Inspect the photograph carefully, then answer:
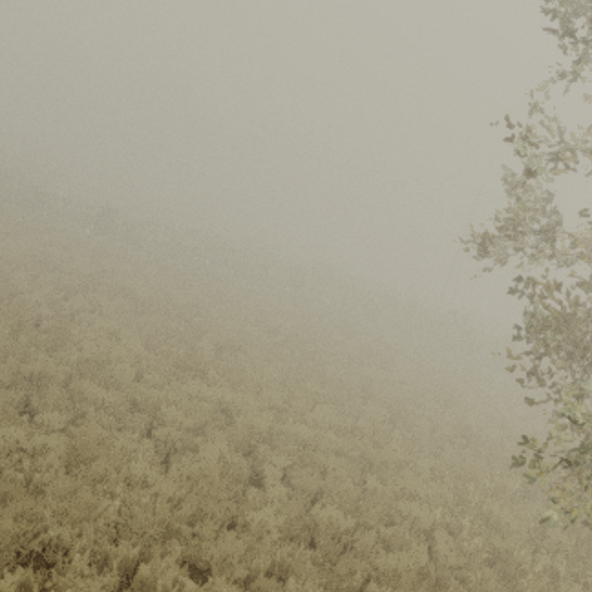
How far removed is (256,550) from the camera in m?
7.66

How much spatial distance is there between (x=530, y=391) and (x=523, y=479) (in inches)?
543

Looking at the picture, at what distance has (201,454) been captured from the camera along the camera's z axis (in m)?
9.53

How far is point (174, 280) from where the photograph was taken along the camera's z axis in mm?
23192

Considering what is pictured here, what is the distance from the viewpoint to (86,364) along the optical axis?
40.4 feet

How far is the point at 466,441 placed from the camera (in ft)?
49.5

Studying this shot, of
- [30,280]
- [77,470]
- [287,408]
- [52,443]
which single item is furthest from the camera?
[30,280]

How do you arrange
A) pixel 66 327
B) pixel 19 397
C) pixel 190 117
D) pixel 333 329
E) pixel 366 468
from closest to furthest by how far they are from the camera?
pixel 19 397, pixel 366 468, pixel 66 327, pixel 333 329, pixel 190 117

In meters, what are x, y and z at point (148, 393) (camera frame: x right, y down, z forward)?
(-2.69, 1.86, 11.77)

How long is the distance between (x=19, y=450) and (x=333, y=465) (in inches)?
190

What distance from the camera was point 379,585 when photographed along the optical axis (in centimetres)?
750

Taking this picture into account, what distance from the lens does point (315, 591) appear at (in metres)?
7.04

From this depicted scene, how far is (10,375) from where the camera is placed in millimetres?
10615

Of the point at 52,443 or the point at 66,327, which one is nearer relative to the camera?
the point at 52,443

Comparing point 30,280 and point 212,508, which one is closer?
point 212,508

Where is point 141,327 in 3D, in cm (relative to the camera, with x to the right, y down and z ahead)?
(-392, 84, 1630)

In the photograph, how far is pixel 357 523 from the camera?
9.02m

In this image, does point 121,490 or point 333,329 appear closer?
point 121,490

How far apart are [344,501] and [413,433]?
6.27 m

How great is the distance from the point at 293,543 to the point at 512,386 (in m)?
19.0

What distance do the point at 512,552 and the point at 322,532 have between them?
3.19m

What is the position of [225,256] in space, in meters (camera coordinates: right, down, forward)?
(-3.56, -2.14, 32.75)
